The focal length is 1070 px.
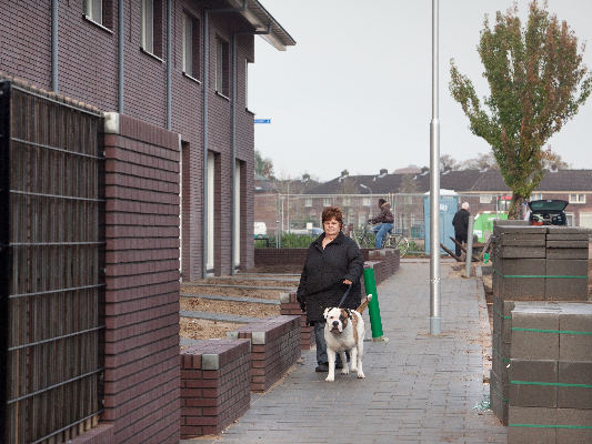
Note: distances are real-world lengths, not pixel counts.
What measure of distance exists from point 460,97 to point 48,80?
2836 cm

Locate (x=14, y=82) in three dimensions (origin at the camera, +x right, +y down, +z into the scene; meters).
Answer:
(-1.24, -0.61, 4.70)

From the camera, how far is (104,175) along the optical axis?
5809 mm

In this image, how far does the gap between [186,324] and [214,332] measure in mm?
579

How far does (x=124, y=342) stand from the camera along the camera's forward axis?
599cm

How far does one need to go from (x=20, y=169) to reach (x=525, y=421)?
155 inches

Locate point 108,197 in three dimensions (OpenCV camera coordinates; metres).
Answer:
(-1.02, -0.14, 5.81)

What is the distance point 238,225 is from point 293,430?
1966 centimetres

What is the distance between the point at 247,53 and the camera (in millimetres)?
27798

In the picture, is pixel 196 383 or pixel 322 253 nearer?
pixel 196 383

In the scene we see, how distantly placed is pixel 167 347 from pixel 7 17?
7349 mm

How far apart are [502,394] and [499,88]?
3258 cm

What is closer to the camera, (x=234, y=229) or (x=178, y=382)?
(x=178, y=382)

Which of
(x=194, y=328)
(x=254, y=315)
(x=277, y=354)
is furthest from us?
(x=254, y=315)

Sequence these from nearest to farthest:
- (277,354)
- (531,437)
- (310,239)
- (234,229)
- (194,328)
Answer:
(531,437) < (277,354) < (194,328) < (234,229) < (310,239)

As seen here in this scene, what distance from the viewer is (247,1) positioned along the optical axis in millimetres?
23360

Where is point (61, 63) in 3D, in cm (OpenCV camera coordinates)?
(-320, -216, 1453)

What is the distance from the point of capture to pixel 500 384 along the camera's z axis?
26.8 feet

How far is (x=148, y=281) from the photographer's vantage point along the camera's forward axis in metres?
6.43

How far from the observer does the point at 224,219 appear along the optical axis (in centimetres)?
2499

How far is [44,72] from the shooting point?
548 inches

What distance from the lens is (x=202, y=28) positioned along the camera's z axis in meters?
22.9
